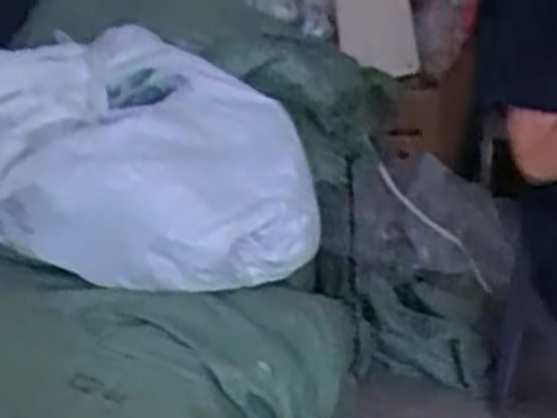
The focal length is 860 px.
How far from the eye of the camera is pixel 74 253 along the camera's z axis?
1.243 m

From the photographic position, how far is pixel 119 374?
1.088 metres

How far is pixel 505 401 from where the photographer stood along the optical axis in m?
1.538

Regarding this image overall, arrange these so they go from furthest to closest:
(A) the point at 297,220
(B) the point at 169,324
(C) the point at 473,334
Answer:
(C) the point at 473,334
(A) the point at 297,220
(B) the point at 169,324

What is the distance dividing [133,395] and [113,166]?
355 mm

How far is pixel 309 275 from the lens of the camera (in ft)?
4.647

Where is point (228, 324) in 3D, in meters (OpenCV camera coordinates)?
(-0.070, 0.161, 1.196)

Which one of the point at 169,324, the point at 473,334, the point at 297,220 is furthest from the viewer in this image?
the point at 473,334

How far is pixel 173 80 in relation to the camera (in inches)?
58.43

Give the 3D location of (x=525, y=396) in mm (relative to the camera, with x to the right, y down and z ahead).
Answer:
(424, 323, 1512)

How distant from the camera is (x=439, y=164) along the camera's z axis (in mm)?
1844

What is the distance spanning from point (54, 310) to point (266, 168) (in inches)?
14.87

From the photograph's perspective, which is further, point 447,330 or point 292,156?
point 447,330

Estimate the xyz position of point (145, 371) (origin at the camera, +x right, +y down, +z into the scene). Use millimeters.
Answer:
(-170, 207, 1092)

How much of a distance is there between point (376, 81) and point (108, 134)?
713mm

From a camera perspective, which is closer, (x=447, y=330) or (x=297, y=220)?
(x=297, y=220)

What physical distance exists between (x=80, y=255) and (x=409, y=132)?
2.902ft

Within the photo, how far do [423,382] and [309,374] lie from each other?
492 mm

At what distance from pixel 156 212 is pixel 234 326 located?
19.8 cm

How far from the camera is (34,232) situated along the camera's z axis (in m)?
1.253

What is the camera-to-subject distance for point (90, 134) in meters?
1.286

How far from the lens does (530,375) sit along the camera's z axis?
1.500 meters

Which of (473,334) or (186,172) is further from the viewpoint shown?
(473,334)
